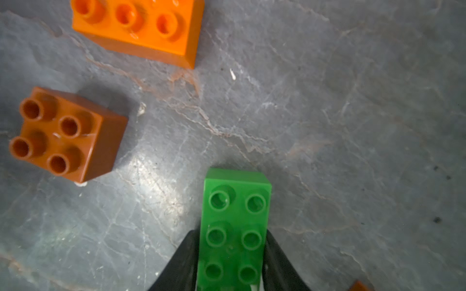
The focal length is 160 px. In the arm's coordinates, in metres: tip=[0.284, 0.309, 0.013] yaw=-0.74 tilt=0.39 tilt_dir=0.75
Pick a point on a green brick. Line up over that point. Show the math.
Green brick: at (237, 201)
Where the gripper would land: (229, 238)
Gap right in the image ≈ 0.003 m
Gap up in the image ≈ 0.027 m
Image right, in the arm's axes = (cos(yaw), sin(yaw)) = (cos(-0.74), sin(-0.74)) = (0.738, -0.674)
Image up, in the arm's axes = (-sin(yaw), cos(yaw)) = (0.674, 0.738)
Move = gap right × image right + gap up × image up = 0.003 × (0.738, -0.674) + 0.027 × (0.674, 0.738) = (0.020, 0.018) m
Target = tip + move = (0.284, 0.309) + (0.020, 0.018) = (0.304, 0.327) m
Length of the move = √(0.020² + 0.018²) = 0.027 m
Already lined up (within 0.02 m)? 0.027 ≥ 0.02, so no
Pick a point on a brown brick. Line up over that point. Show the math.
Brown brick: at (68, 135)
Where the gripper would land: (229, 238)
Gap right in the image ≈ -0.069 m
Gap up in the image ≈ 0.056 m
Image right, in the arm's axes = (cos(yaw), sin(yaw)) = (cos(-0.74), sin(-0.74)) = (0.738, -0.674)
Image up, in the arm's axes = (-sin(yaw), cos(yaw)) = (0.674, 0.738)
Move = gap right × image right + gap up × image up = -0.069 × (0.738, -0.674) + 0.056 × (0.674, 0.738) = (-0.013, 0.088) m
Target = tip + move = (0.284, 0.309) + (-0.013, 0.088) = (0.271, 0.397) m
Length of the move = √((-0.013)² + 0.088²) = 0.089 m
Already lined up (within 0.02 m)? 0.089 ≥ 0.02, so no
